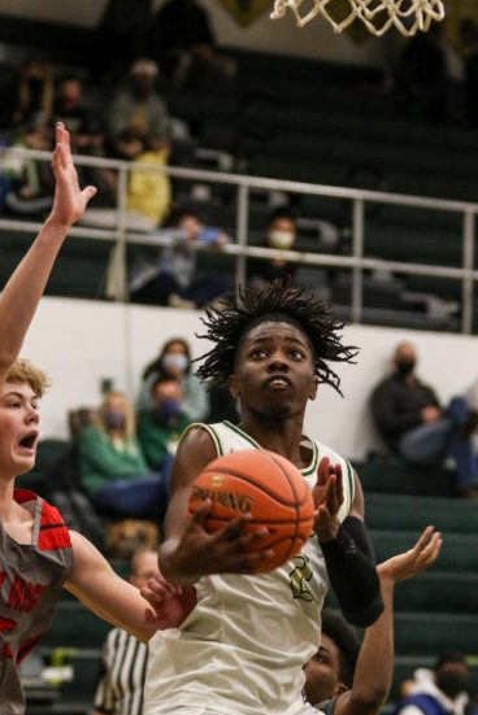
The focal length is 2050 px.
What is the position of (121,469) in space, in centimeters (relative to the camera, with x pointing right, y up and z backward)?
(-71, -68, -1245)

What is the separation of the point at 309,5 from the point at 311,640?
44.3 feet

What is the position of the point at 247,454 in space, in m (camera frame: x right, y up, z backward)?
(0.02, -0.24, -5.06)

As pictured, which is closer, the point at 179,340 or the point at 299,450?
the point at 299,450

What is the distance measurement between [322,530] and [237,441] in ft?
1.10

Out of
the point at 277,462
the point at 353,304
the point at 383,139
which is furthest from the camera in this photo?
the point at 383,139

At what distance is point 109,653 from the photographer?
8.68 metres

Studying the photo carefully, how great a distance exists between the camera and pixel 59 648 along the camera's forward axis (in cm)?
1183

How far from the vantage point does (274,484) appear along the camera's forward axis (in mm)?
4965

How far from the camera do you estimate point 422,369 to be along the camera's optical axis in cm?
1510

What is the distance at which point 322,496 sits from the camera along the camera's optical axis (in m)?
5.25

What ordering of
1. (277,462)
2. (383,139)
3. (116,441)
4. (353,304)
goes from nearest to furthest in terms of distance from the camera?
(277,462) → (116,441) → (353,304) → (383,139)

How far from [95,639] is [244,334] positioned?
262 inches

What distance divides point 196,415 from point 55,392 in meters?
1.03

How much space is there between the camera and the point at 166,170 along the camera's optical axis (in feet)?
46.3

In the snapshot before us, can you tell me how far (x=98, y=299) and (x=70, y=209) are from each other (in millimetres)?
9005

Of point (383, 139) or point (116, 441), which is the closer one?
point (116, 441)

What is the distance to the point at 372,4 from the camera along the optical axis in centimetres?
1950

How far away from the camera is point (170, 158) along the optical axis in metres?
15.7

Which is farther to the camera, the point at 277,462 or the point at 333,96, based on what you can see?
the point at 333,96

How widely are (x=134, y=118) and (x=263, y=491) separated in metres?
11.3

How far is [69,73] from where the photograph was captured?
1654cm

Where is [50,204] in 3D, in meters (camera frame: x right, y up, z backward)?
(-1.29, 1.04, -14.04)
